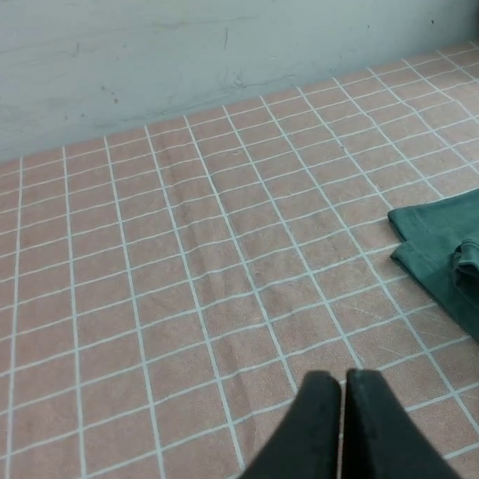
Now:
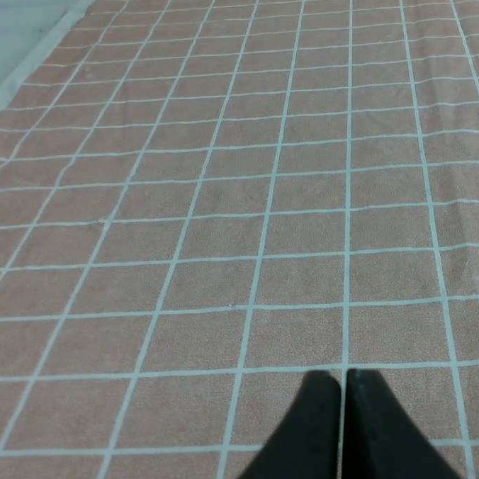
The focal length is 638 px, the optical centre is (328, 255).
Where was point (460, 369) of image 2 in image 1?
out of view
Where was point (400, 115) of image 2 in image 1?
[179, 292]
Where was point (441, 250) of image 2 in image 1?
[234, 424]
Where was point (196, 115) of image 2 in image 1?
out of view
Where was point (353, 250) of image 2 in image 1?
[163, 446]
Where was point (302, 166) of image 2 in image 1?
[103, 368]
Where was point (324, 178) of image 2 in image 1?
[124, 376]
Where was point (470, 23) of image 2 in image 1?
[219, 178]
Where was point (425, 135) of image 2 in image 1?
[203, 308]
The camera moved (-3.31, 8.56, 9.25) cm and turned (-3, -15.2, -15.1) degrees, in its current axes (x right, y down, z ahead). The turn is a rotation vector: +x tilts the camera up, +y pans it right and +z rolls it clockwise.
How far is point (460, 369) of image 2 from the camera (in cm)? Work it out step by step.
Match in image 1: out of view, so can't triangulate
Depth ≈ 27.4 cm
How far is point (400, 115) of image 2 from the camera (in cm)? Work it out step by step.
Match in image 1: (179, 292)
Lens distortion: small
With the camera's turn undone = (179, 292) rotated by (3, 15.2, 15.1) degrees = (349, 241)
Parallax in y = 241 - 115 = 126 px
Pixels from centre = 241 - 255 = -14 px
Depth = (focal length · move down - pixels from centre · move ahead) / parallax = (638 · 8.56 - (-14) · 9.25) / 126 = (5461.28 - (-129.5)) / 126 = 5590.78 / 126 = 44.4 cm
